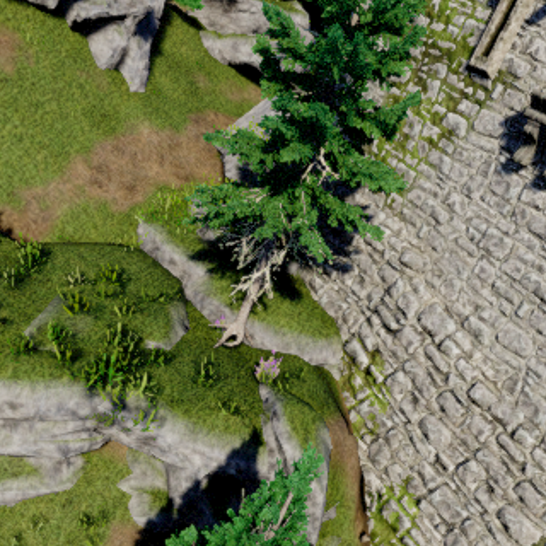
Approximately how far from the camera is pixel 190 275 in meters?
15.6

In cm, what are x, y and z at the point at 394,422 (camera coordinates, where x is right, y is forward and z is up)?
(309, 1307, -379)

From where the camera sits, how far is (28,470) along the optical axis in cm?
1094

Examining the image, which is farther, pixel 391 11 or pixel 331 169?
pixel 331 169

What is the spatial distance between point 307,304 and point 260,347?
198cm

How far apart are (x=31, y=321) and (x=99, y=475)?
360 cm

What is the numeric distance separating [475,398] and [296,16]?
18696 mm

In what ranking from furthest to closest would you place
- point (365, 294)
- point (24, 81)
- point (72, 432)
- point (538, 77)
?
point (24, 81) → point (365, 294) → point (538, 77) → point (72, 432)

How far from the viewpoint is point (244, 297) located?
1500cm

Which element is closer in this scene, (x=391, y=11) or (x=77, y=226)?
(x=391, y=11)

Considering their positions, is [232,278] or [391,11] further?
[232,278]

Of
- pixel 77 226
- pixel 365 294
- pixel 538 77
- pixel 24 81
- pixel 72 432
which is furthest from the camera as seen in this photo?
pixel 24 81

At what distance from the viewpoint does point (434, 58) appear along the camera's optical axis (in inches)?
561

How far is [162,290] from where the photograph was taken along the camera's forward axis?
1456 cm

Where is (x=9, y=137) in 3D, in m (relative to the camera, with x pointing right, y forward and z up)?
(-7.14, 16.60, 3.55)

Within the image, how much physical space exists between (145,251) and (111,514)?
7.80 m

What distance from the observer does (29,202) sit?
16.1 metres

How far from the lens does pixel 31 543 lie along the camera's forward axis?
10.4m

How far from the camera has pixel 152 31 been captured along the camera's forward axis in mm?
20883

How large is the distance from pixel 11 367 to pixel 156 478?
362 cm

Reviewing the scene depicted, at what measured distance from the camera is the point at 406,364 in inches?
513

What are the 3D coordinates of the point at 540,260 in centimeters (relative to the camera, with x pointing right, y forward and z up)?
(571, 1122, 23)

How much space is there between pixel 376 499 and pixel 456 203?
759cm
